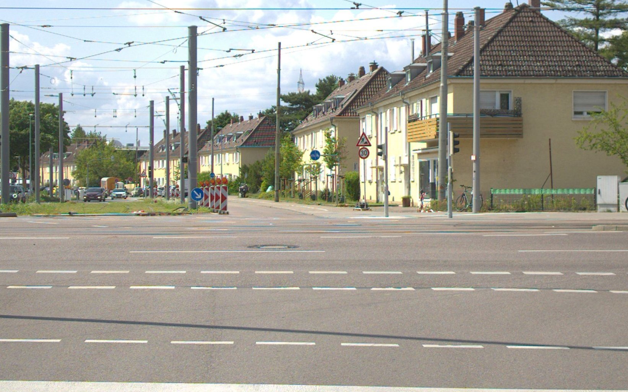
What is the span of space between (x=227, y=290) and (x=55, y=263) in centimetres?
411

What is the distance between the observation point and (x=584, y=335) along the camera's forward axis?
39.2 feet

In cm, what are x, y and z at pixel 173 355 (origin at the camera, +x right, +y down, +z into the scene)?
(-111, 125, 1037)

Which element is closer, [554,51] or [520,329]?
[520,329]

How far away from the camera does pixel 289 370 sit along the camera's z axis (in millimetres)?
9884

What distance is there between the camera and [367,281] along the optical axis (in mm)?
16168

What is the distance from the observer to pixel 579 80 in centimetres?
6339

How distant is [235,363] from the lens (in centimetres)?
1006

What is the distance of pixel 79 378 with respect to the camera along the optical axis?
923 centimetres

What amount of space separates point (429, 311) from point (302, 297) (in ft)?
5.81

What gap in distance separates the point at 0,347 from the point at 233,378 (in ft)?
7.64

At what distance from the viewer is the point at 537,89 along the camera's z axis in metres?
63.3

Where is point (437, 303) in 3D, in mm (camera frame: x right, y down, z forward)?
(1325, 1150, 14111)

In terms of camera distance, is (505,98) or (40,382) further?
(505,98)

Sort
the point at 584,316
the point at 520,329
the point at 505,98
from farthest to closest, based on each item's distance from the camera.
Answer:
the point at 505,98, the point at 584,316, the point at 520,329

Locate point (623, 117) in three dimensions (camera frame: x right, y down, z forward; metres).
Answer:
(12.21, -3.07, 51.75)

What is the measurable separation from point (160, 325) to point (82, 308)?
1559mm

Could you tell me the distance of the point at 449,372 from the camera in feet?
32.5

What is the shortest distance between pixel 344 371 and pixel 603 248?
40.5 ft

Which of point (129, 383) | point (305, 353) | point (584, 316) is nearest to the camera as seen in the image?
point (129, 383)

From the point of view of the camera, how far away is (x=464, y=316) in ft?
43.2

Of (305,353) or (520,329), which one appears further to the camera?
(520,329)

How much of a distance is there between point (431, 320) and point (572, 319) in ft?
4.72
